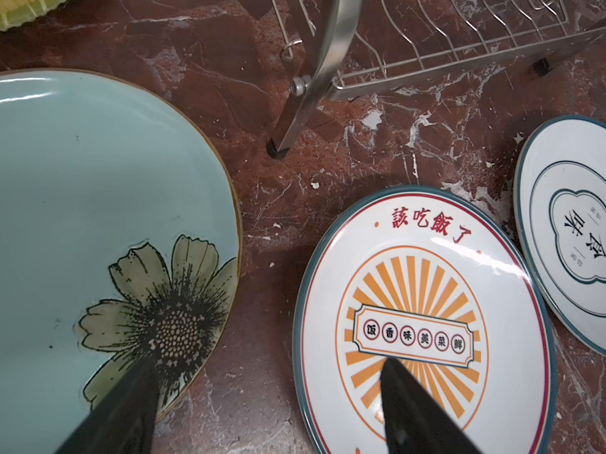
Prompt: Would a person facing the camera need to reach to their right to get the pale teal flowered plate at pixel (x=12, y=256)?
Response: Yes.

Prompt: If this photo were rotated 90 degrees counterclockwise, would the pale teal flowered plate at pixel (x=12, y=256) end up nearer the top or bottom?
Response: Bottom.

